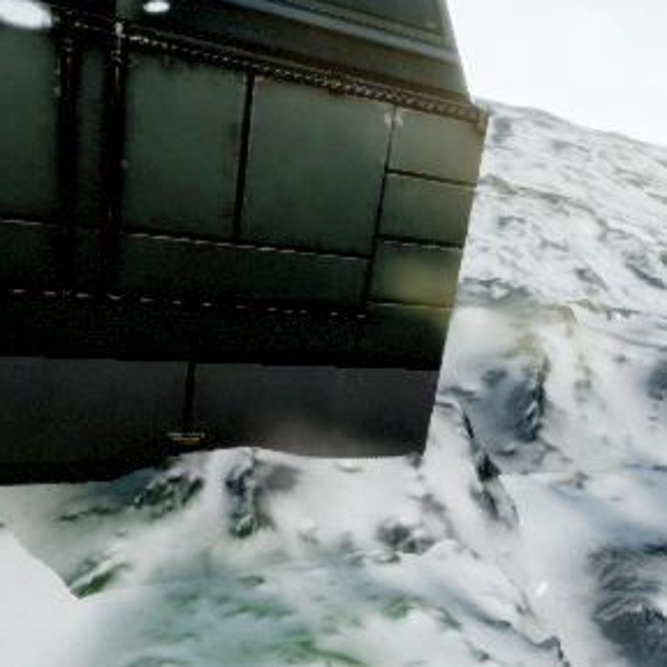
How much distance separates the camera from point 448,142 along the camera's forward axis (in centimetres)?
504

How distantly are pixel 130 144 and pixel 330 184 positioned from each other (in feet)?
3.83

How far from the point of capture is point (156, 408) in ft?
16.3

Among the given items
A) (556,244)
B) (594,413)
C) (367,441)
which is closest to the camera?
(367,441)

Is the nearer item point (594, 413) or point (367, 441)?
point (367, 441)

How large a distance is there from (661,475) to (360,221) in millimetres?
4101

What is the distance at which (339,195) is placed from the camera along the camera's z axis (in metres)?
4.93

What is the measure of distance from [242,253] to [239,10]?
149 centimetres

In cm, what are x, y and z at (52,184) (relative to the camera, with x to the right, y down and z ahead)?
(-147, -79, 443)

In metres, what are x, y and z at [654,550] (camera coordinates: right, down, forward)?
(2.46, 1.66, 5.24)

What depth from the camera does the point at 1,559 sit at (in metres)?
4.54

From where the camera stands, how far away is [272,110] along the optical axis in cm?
465

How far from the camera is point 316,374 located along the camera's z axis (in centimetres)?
525

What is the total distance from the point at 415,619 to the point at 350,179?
275 cm

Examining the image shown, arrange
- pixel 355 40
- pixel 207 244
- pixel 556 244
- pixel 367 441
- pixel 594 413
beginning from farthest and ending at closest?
pixel 556 244 > pixel 594 413 > pixel 367 441 > pixel 355 40 > pixel 207 244

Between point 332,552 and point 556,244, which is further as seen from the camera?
point 556,244

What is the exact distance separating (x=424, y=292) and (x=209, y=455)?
1.86 metres

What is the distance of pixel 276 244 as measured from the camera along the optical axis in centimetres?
490

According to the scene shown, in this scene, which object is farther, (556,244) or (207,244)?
(556,244)

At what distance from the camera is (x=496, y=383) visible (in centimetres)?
756

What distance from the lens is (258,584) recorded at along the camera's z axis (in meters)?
4.38

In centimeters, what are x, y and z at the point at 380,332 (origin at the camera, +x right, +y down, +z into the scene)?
(36, 0, 531)

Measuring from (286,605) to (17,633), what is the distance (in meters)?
1.35
